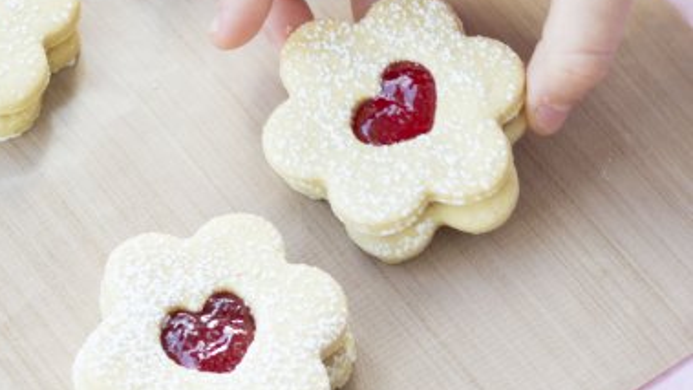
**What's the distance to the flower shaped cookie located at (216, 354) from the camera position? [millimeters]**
about 562 millimeters

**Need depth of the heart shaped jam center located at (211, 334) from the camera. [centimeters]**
about 56.4 centimeters

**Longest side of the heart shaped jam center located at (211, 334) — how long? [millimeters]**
about 20 millimeters

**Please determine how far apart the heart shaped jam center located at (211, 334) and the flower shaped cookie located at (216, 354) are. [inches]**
about 0.2 inches

